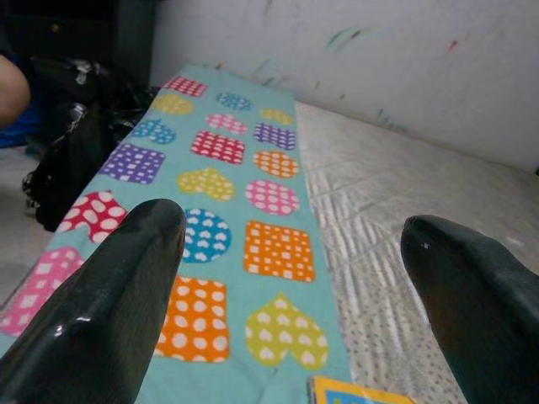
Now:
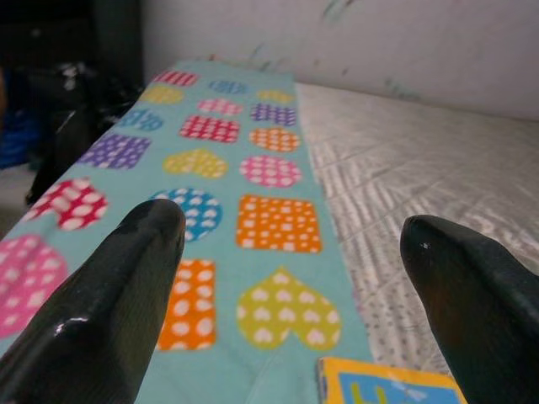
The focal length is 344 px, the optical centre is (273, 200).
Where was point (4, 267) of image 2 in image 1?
[51, 276]
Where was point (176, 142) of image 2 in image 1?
[188, 159]
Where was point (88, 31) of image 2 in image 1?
[108, 34]
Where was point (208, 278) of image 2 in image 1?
[221, 299]
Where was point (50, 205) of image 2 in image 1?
[82, 218]
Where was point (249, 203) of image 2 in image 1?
[254, 229]
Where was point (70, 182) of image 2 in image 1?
[96, 194]
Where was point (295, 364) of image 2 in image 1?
[291, 381]
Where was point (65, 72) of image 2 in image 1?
[78, 67]
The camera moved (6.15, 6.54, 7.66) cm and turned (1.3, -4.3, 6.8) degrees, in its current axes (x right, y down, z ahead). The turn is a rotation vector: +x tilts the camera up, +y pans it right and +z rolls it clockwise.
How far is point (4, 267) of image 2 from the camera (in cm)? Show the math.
Same point in image 1: (51, 276)
Lens distortion: small
Corrected for the turn = (51, 276) rotated by (-1.3, 4.3, -6.8) degrees = (95, 304)
Shift in x = 95 - 4 = 91 px
Pixels from centre = 95 - 273 = -178 px
Depth = (focal length · move right - pixels from centre · move ahead) / shift = (344 · 6.15 - (-178) · 7.66) / 91 = (2115.6 - (-1363.48)) / 91 = 3479.08 / 91 = 38.2 cm
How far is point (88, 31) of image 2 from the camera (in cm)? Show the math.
Same point in image 1: (108, 34)
Lens distortion: small
Corrected for the turn = (108, 34) rotated by (-1.3, 4.3, -6.8) degrees = (123, 67)
Shift in y = 67 - 31 = 36 px
Pixels from centre = 67 - 200 = -133 px
Depth = (focal length · move down - pixels from centre · move ahead) / shift = (344 · 6.54 - (-133) · 7.66) / 36 = (2249.76 - (-1018.78)) / 36 = 3268.54 / 36 = 90.8 cm
